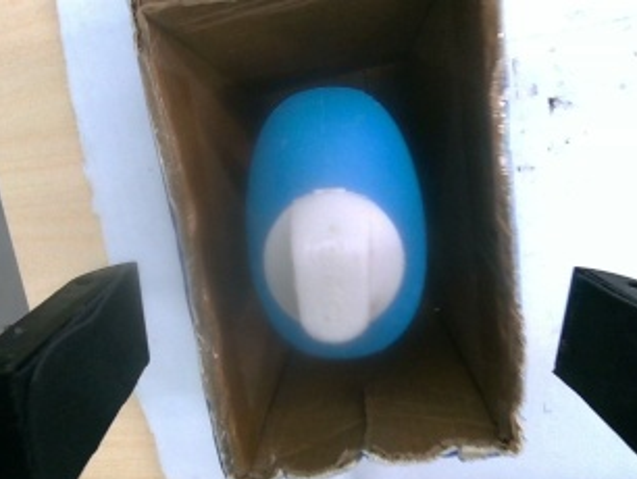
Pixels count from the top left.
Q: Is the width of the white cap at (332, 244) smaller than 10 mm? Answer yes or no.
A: no
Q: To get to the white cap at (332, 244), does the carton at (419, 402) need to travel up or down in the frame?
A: up
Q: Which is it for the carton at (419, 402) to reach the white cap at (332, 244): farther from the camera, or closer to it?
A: closer
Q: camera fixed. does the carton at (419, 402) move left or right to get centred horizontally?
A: left
